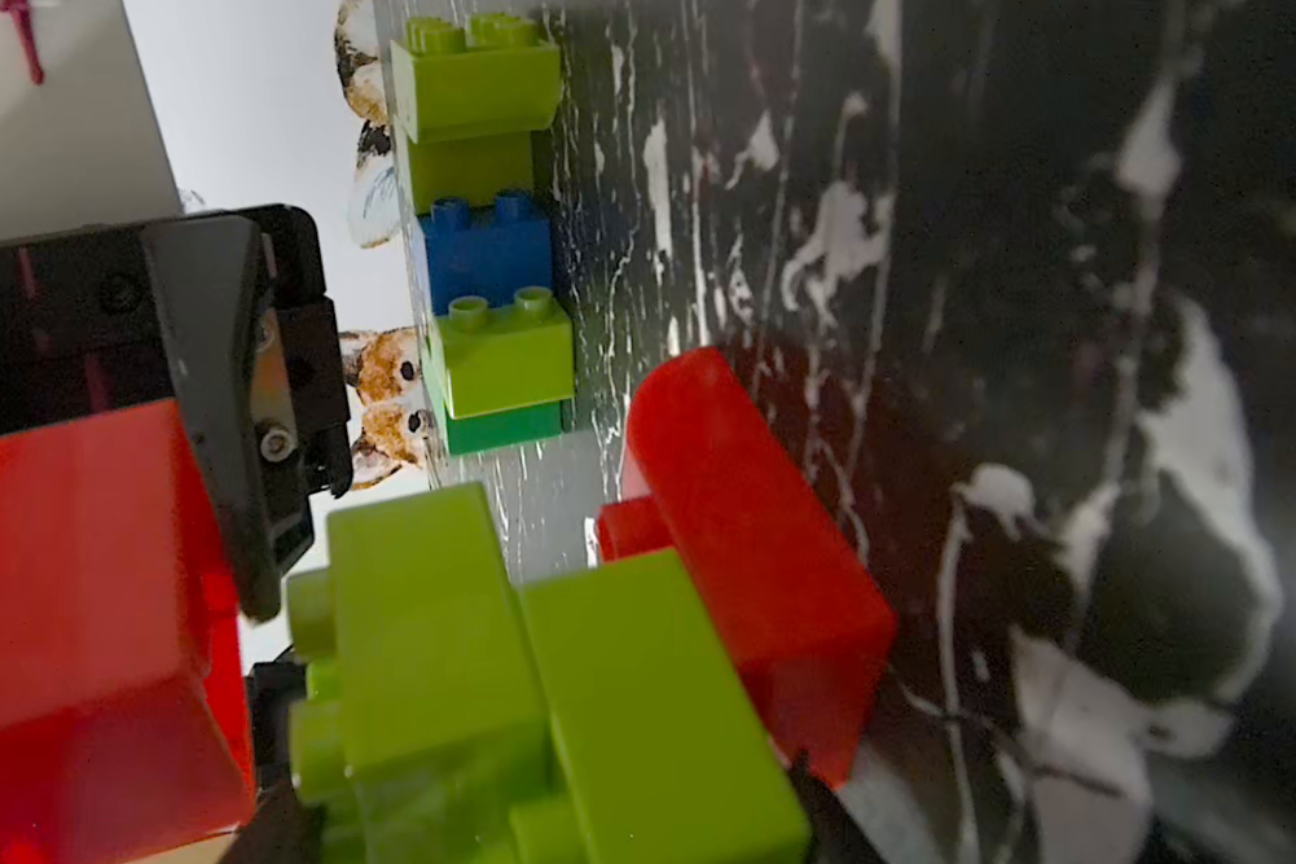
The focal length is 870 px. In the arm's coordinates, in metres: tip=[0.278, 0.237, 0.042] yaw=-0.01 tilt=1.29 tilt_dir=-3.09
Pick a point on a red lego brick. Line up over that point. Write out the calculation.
Red lego brick: at (803, 619)
Spot straight below the gripper: (843, 744)
Error right in the picture ~ 0.001 m
Error up in the picture ~ 0.023 m
Picture right, in the arm's axes = (cos(yaw), sin(yaw)) = (cos(-0.01), sin(-0.01)) = (1.000, -0.010)
Picture up, in the arm's axes = (-sin(yaw), cos(yaw)) = (0.010, 1.000)
Move = error right * picture right + error up * picture up = 0.001 * (1.000, -0.010) + 0.023 * (0.010, 1.000) = (0.001, 0.023) m
Target = tip + move = (0.278, 0.237) + (0.001, 0.023) = (0.279, 0.260) m
Distance to move = sqrt(0.001**2 + 0.023**2) = 0.023 m
Already lined up (within 0.02 m)? 0.023 >= 0.02, so no
